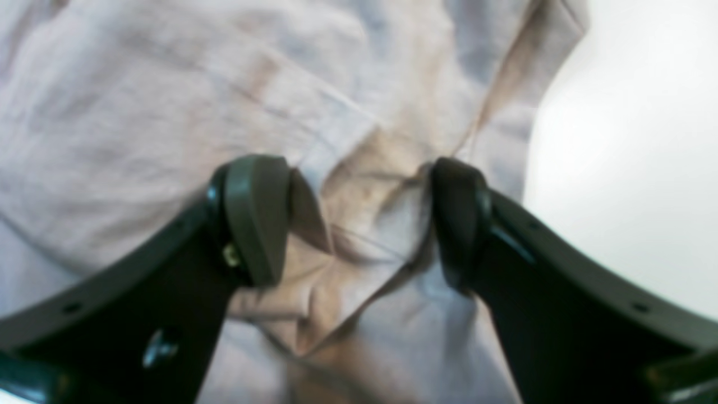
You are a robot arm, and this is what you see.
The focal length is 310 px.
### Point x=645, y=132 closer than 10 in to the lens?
Yes

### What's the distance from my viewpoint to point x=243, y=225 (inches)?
It's 3.0 in away.

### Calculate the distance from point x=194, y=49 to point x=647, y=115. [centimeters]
I'd say 16.6 cm.

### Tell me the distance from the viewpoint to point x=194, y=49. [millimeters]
It's roughly 103 mm from the lens.

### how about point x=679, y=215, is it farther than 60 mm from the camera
Yes

